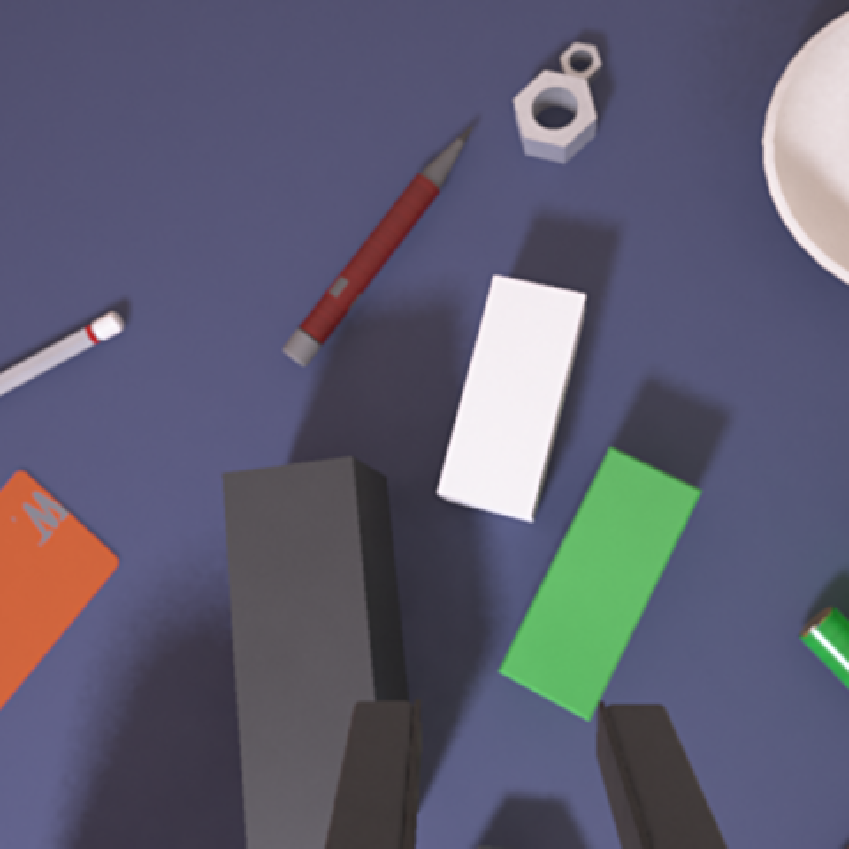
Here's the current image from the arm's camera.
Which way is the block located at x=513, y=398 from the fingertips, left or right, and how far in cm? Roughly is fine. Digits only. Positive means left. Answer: -1
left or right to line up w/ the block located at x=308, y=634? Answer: left
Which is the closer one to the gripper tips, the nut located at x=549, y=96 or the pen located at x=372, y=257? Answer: pen
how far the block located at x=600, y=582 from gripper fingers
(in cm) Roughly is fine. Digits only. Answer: 13
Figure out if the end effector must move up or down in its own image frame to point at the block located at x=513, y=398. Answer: up
